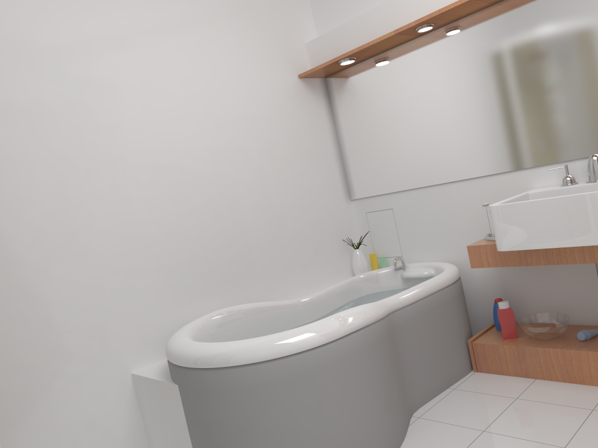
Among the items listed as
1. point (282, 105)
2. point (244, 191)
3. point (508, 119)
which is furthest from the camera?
point (282, 105)

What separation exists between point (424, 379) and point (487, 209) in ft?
3.47

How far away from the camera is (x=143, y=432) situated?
8.29 feet

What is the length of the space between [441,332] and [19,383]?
201 centimetres

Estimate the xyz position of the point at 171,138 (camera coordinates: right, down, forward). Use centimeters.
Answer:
(-69, -46, 279)

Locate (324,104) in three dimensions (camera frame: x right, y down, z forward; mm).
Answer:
(183, -843, 3639)

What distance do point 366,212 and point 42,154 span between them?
211 centimetres

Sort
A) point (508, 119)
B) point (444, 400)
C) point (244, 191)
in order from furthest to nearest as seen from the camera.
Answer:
point (244, 191) → point (508, 119) → point (444, 400)

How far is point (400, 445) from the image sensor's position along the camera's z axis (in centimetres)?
225

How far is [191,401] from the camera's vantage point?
83.0 inches

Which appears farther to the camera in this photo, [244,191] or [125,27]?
[244,191]

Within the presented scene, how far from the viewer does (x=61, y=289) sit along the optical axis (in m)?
2.34

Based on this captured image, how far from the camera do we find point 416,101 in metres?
3.19

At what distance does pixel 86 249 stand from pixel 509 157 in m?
2.25

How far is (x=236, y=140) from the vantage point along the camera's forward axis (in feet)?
10.1

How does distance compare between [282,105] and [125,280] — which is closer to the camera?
[125,280]

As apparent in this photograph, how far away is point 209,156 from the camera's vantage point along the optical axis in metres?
2.95

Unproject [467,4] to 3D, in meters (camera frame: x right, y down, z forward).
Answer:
(0.86, -1.12, 2.63)

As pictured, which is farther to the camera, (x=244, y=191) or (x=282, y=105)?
(x=282, y=105)

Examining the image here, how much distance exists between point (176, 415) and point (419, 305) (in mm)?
1278

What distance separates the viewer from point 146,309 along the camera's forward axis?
8.52 ft

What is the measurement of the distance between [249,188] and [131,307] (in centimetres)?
100

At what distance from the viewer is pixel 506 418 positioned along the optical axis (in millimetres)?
2297
